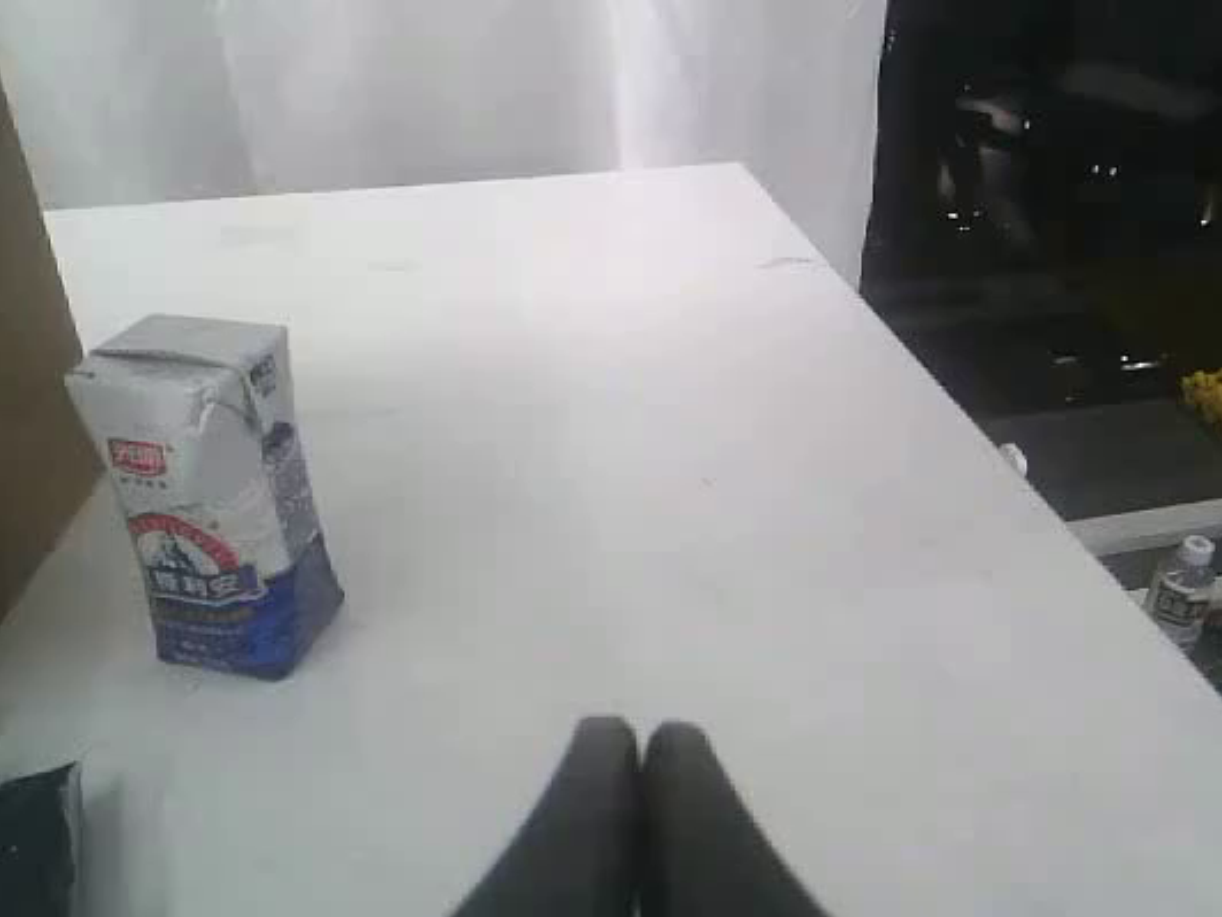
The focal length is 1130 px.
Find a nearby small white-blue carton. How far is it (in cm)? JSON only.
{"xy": [210, 492], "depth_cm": 31.5}
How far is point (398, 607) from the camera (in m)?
0.38
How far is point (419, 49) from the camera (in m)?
0.74
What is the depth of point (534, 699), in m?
0.34
